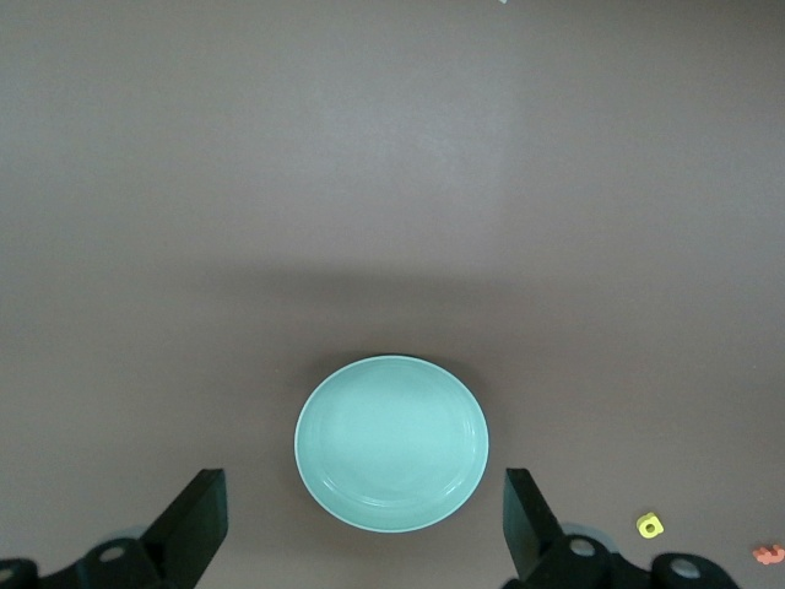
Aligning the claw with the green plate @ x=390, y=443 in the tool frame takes 4 mm to the right and 121 mm down.
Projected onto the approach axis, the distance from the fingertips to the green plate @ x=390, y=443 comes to 333 mm.
